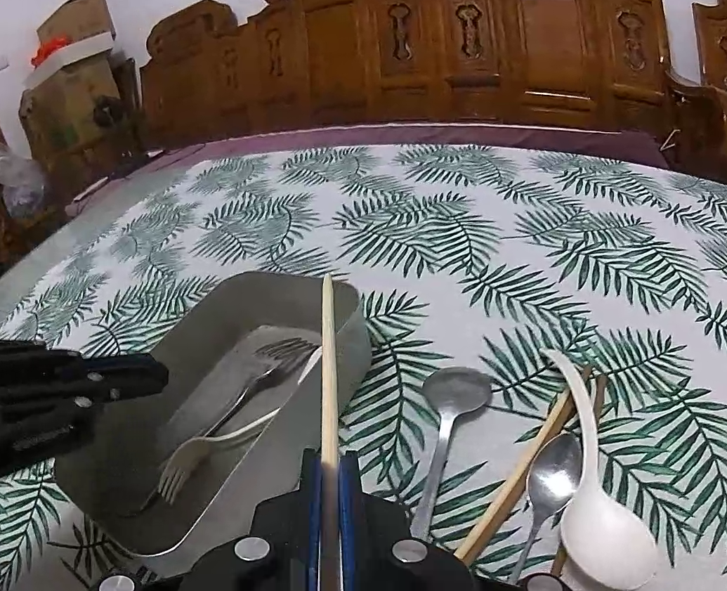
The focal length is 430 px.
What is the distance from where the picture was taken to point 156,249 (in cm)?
55.1

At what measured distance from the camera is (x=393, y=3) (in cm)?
116.1

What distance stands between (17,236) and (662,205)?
1.938 meters

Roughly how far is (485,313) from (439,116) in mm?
1094

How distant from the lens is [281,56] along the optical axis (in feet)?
4.581

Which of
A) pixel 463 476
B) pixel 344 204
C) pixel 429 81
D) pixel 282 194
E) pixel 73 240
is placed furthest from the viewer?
pixel 429 81

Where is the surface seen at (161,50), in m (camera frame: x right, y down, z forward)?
(-0.872, -1.160, 1.594)

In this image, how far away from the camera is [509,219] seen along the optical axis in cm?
44.1

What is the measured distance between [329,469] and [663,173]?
65.8 centimetres

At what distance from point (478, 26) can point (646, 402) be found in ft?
4.054

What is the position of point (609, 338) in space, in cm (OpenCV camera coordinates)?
(18.0, 2.5, 27.9)

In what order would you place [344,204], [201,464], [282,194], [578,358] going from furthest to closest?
[282,194], [344,204], [578,358], [201,464]

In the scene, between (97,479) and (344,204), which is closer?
(97,479)

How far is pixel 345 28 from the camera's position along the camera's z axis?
1.258 meters

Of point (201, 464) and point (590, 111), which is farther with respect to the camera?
point (590, 111)

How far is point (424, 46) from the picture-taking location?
3.881ft

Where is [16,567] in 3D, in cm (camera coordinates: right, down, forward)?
(-24.2, 18.1, 18.2)

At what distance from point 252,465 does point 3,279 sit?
2.793ft

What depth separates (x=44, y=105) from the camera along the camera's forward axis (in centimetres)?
149.4

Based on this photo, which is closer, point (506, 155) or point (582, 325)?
point (582, 325)

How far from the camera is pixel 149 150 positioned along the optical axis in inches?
72.33

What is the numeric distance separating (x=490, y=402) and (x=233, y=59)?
169.0cm

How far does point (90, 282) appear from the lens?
517mm
